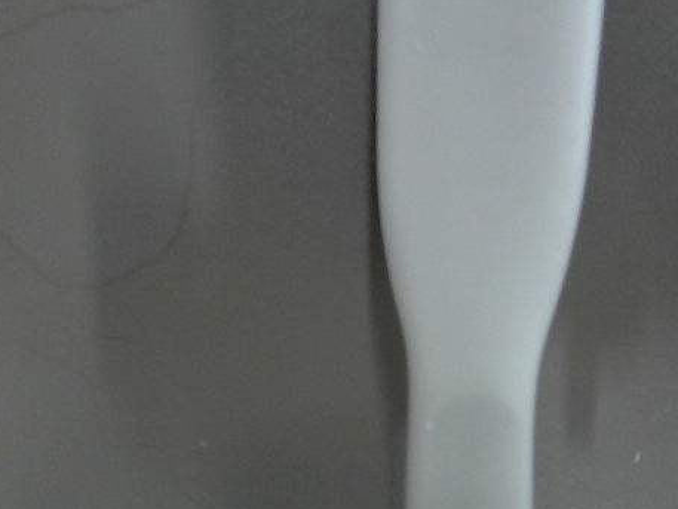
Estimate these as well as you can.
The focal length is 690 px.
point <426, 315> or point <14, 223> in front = point <426, 315>
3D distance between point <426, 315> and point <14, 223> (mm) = 115
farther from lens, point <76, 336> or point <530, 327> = point <76, 336>
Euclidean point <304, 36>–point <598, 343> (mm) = 110
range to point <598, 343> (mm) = 181
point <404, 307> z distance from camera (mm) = 132
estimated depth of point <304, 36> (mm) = 169
